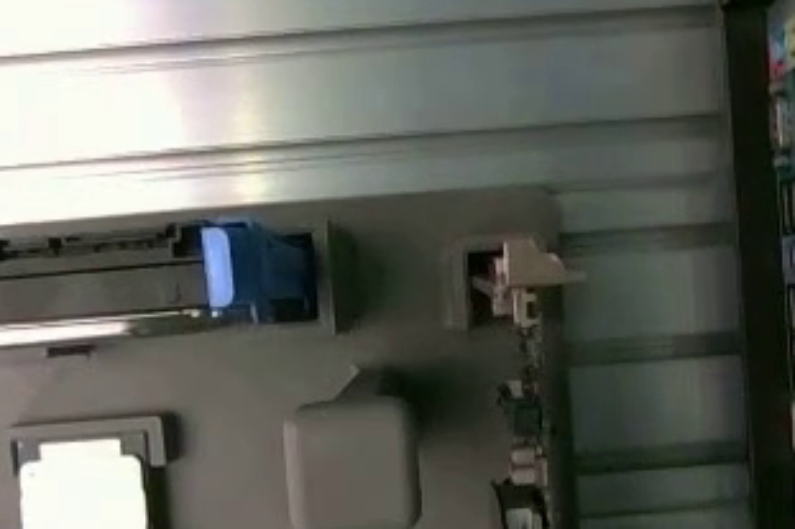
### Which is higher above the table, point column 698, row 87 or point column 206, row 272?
point column 206, row 272

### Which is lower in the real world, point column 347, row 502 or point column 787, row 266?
point column 787, row 266

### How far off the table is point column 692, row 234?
0.0 cm

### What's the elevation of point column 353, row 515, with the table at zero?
14.5 cm

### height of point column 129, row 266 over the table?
15.4 cm

